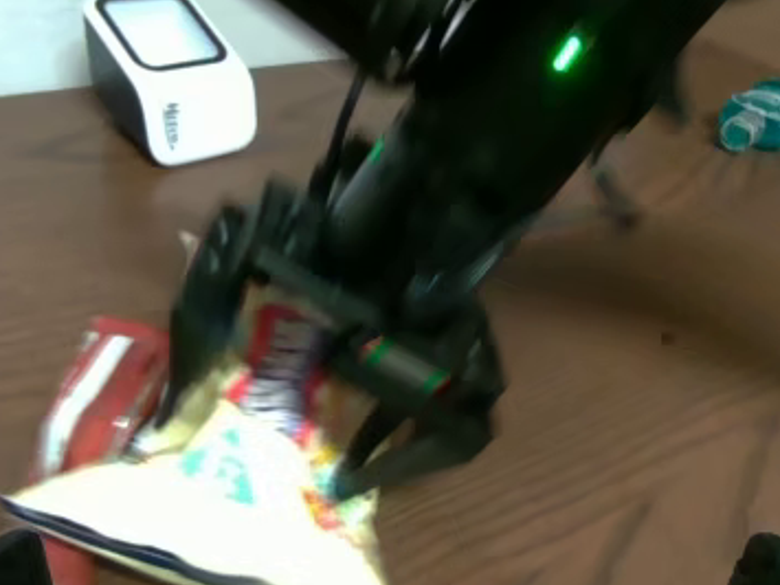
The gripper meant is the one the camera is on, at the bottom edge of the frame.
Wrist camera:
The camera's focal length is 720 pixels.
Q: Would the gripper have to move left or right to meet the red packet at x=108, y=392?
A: Left
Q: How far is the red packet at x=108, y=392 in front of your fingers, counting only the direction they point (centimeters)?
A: 20.8 centimeters
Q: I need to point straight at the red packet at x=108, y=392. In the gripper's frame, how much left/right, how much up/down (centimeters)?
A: Left: 12.7 centimeters, then down: 10.2 centimeters
